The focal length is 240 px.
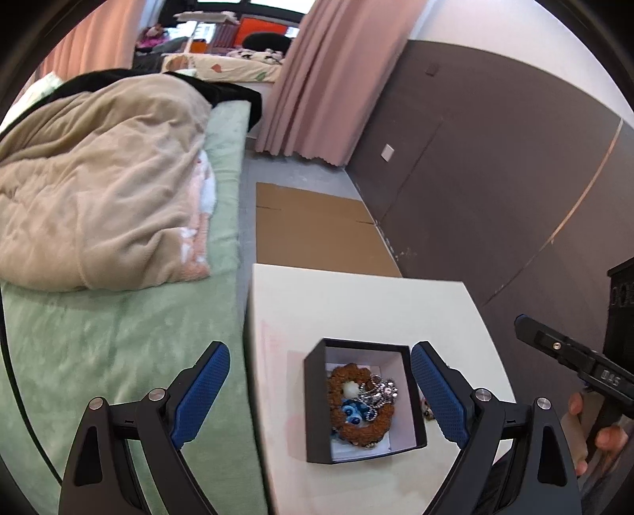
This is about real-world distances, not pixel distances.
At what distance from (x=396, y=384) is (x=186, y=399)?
23.5cm

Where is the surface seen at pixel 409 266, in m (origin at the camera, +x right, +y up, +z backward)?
(0.436, 0.044, -1.116)

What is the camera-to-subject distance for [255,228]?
1037 millimetres

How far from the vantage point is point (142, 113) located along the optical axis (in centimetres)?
31.0

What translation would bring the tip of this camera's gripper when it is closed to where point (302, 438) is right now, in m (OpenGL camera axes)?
(-0.016, -0.125, -0.070)

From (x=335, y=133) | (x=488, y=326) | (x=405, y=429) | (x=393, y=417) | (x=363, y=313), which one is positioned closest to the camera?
(x=405, y=429)

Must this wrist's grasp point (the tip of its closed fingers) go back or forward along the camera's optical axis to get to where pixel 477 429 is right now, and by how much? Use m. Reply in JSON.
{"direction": "back", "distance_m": 0.080}

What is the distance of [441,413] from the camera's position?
0.236 feet

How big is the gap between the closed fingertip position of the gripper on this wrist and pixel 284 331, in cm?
15.3

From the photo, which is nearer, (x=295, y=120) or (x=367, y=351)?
(x=367, y=351)

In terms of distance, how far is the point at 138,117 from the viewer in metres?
0.305

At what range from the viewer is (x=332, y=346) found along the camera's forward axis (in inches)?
9.05

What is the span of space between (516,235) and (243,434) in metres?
0.886

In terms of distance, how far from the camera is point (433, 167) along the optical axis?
0.964 meters

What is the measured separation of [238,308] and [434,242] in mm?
934

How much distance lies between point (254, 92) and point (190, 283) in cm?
113.8

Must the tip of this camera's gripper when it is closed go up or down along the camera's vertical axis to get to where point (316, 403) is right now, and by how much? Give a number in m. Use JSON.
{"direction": "down", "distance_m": 0.080}

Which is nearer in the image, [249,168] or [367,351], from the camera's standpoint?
[367,351]

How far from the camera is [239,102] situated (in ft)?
2.842

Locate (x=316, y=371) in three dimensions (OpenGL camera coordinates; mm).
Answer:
(-2, -89, -214)

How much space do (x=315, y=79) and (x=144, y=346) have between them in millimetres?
1545

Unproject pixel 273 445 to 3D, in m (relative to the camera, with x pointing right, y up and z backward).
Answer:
(-0.043, -0.160, -0.188)

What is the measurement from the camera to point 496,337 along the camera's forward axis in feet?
2.151

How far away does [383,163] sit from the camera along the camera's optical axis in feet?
4.329

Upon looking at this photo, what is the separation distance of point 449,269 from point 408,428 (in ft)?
2.729

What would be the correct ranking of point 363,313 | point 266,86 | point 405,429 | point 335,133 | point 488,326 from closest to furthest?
point 405,429 → point 363,313 → point 488,326 → point 266,86 → point 335,133
